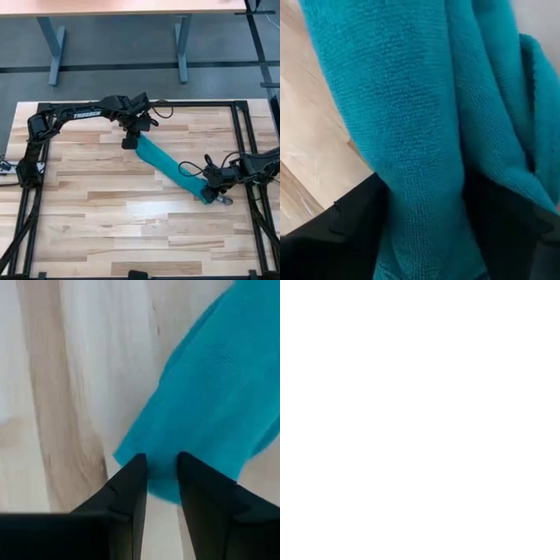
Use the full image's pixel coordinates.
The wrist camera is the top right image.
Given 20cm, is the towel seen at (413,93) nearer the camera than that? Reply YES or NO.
YES.
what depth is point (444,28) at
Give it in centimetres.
8.1cm.
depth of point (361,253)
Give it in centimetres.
6.5cm.
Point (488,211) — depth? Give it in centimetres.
8.4cm.
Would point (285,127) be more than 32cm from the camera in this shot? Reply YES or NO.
NO.
